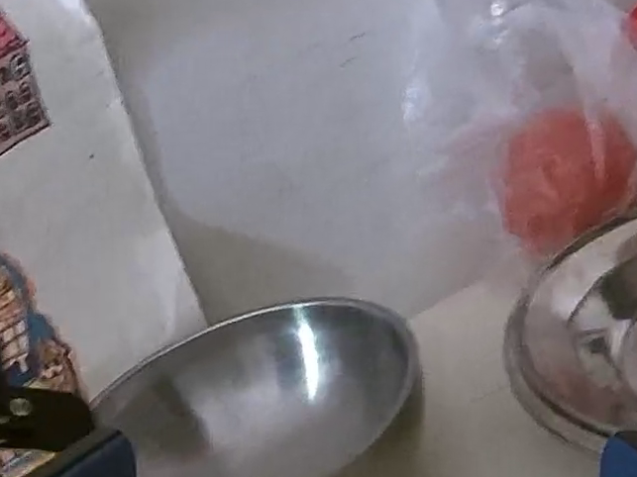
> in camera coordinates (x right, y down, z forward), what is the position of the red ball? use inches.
(3.4, -1.6, 11.9)
